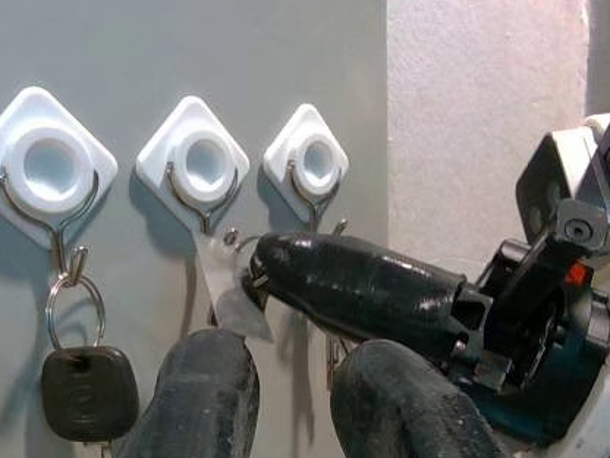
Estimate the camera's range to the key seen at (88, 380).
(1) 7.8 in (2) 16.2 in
1
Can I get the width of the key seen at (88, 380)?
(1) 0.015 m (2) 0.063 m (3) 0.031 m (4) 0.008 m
3
